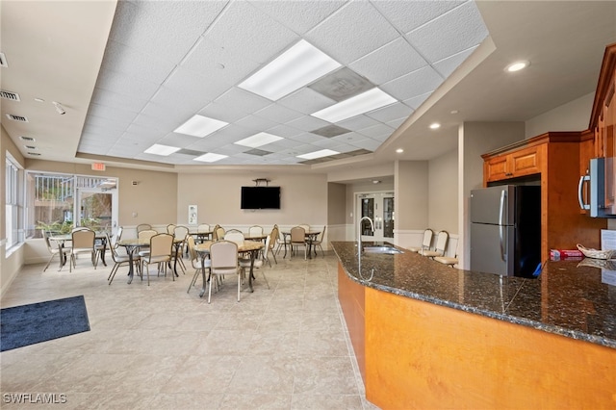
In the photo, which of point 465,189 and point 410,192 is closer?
point 465,189

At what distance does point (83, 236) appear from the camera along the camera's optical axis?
575 centimetres

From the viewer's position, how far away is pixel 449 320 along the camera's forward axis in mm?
1413

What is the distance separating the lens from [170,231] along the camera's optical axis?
7.64 m

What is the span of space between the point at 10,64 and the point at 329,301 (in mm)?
4336

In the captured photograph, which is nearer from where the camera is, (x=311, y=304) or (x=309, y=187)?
(x=311, y=304)

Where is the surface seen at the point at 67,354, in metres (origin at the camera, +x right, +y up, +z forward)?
(-2.32, -1.45, 2.53)

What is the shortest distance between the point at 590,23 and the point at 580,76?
90 cm

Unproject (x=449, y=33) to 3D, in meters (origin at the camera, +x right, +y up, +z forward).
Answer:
(1.12, 1.36, 2.07)

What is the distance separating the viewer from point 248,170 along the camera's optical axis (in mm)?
8492

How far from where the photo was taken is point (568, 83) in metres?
2.54

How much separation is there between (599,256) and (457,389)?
2188mm

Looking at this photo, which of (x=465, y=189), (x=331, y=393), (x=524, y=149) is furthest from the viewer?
(x=465, y=189)

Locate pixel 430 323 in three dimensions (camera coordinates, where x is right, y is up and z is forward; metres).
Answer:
(0.70, -0.68, 1.49)

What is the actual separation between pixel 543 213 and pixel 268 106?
11.1ft

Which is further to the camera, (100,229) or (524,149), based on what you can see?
(100,229)

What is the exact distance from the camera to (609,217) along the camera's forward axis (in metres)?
1.83

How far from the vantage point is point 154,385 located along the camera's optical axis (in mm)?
2090

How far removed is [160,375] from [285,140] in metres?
4.20

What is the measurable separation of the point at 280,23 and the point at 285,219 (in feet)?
24.2

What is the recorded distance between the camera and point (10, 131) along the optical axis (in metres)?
4.33

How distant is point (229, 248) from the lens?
13.2ft

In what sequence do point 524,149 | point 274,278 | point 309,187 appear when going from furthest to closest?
1. point 309,187
2. point 274,278
3. point 524,149
